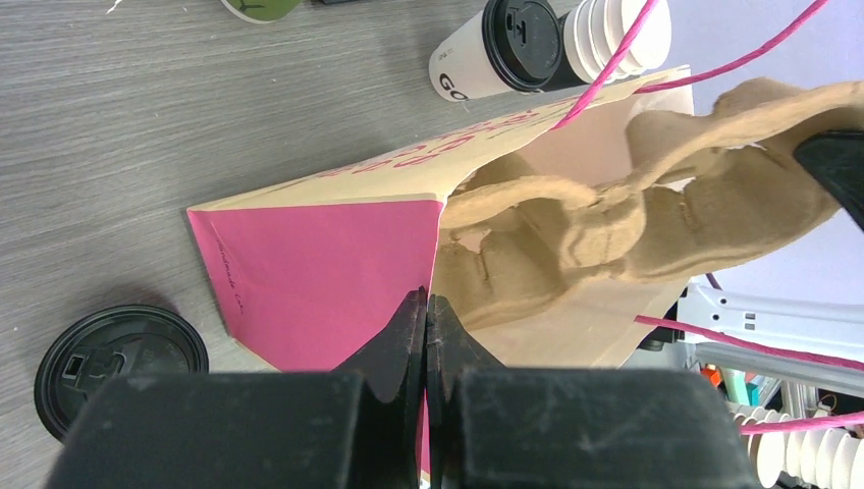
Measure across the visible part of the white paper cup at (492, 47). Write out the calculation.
Actual span ≈ 12.8 cm
Edges: (431, 56), (560, 39)
Span in pixels = sqrt((560 - 431)^2 + (56 - 39)^2) = 130 px
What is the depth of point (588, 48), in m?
0.430
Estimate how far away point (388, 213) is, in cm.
14.0
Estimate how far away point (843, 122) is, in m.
0.164
